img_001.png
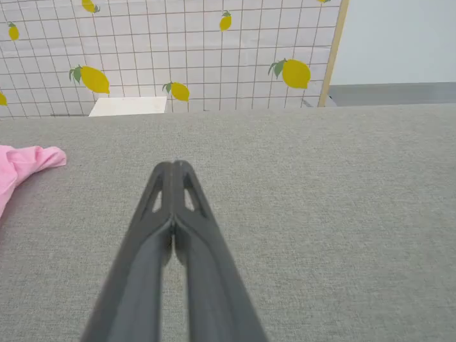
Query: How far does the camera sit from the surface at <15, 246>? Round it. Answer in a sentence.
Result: The surface at <15, 246> lies at roughly 9 inches from the camera.
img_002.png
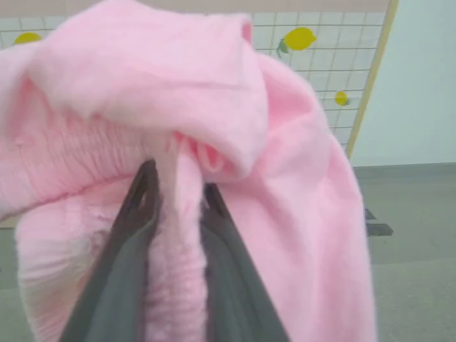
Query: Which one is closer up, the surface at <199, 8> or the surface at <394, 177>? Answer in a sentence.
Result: Looking at the surface at <199, 8> and the surface at <394, 177>, the camera sits closer to the surface at <199, 8>.
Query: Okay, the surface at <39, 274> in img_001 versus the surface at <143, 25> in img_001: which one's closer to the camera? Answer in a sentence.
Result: Looking at the surface at <39, 274> in img_001 and the surface at <143, 25> in img_001, what sits nearer the lens is the surface at <39, 274> in img_001.
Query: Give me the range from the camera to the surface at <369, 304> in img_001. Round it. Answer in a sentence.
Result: The surface at <369, 304> in img_001 appears at a camera distance of 9 inches.
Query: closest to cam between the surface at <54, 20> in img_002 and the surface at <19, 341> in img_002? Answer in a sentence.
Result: In the depth comparison of the surface at <54, 20> in img_002 and the surface at <19, 341> in img_002, the closer one is the surface at <19, 341> in img_002.
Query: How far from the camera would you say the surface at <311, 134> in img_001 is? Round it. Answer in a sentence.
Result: The distance from the camera to the surface at <311, 134> in img_001 is 15 inches.
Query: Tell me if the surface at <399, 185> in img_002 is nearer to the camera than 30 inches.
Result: No
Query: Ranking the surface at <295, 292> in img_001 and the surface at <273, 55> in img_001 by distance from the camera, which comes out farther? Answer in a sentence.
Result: From the camera's viewpoint, the farther of the surface at <295, 292> in img_001 and the surface at <273, 55> in img_001 is the surface at <273, 55> in img_001.
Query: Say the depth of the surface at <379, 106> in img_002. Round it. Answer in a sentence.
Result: The estimated depth of the surface at <379, 106> in img_002 from the camera is 39 inches.
